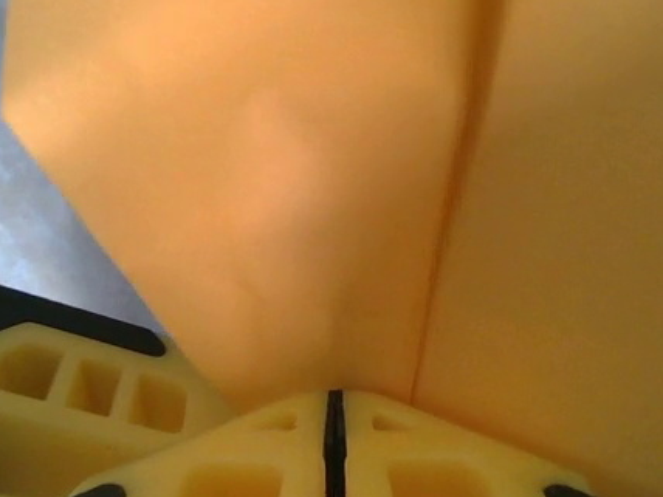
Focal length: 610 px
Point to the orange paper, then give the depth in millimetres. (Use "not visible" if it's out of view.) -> (257, 92), 88 millimeters
